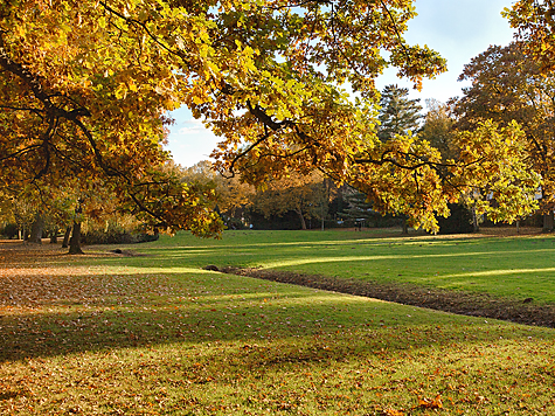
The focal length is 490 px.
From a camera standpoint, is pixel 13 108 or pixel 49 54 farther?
pixel 13 108

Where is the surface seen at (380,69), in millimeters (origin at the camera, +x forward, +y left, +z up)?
(6972, -1520, 2022)

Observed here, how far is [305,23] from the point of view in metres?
6.96

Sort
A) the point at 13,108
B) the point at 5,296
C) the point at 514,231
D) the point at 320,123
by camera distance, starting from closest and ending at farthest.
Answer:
1. the point at 320,123
2. the point at 13,108
3. the point at 5,296
4. the point at 514,231

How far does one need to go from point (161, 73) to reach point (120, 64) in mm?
1241

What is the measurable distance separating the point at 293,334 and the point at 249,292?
5.62 meters

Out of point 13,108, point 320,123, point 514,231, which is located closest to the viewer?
point 320,123

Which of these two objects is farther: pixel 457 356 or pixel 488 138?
pixel 457 356

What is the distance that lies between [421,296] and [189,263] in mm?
15043

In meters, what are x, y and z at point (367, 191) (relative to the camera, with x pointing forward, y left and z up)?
(5.81, -1.10, 0.21)

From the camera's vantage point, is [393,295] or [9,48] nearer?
[9,48]

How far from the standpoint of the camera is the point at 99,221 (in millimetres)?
8485

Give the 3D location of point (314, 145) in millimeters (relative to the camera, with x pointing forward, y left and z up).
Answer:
(5375, -434, 696)

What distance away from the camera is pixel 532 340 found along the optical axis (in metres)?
8.36

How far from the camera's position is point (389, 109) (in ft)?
184

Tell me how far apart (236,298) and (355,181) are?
27.2 feet

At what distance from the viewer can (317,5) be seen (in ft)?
23.2

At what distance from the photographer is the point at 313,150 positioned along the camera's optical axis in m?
5.42

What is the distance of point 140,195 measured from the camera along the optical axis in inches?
275

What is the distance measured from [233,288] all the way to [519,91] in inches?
417

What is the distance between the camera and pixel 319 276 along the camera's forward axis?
18.8m

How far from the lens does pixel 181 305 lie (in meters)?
12.4

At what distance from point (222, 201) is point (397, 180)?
2276mm
